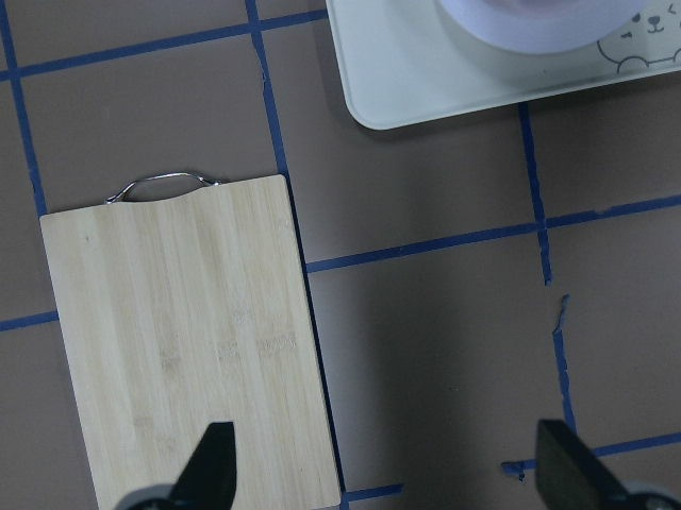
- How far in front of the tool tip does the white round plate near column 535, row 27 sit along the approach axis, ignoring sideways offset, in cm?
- 34.0 centimetres
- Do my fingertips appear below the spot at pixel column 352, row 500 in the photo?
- nope
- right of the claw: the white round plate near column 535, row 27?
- yep
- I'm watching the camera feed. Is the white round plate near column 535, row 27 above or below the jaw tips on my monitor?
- above
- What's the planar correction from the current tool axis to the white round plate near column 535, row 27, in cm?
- right by 16.8 centimetres, then up by 24.1 centimetres
